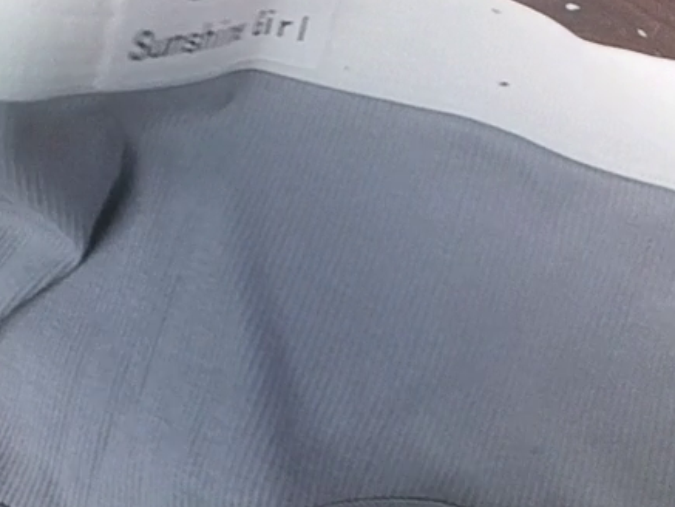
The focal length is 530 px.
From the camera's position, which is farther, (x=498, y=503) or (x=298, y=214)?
(x=298, y=214)

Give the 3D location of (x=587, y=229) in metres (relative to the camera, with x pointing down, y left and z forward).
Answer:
(-0.006, -0.057, 0.111)

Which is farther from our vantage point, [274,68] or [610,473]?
[274,68]

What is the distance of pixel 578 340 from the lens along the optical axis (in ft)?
0.342

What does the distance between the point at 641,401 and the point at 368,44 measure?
4.24 inches

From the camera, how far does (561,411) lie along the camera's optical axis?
0.100 meters

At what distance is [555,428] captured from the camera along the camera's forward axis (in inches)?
3.89

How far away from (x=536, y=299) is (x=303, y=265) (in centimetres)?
5.2

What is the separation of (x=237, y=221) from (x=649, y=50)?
0.120m

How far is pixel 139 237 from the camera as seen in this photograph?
0.121 metres

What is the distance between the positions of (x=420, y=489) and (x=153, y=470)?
0.058 m

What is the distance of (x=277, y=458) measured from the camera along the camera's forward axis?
103 mm

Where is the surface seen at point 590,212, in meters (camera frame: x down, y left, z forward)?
(-0.010, -0.059, 0.112)

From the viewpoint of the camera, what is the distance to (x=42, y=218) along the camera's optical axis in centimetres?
11.6

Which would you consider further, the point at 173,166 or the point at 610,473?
the point at 173,166

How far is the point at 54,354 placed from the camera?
0.114 meters

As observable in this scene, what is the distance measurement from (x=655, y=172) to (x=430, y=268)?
0.062 metres

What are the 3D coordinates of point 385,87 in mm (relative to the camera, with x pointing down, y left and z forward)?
(-41, -12, 124)

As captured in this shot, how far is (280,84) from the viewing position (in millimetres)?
128

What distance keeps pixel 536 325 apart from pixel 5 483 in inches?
5.25

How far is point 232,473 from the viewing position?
10.3cm
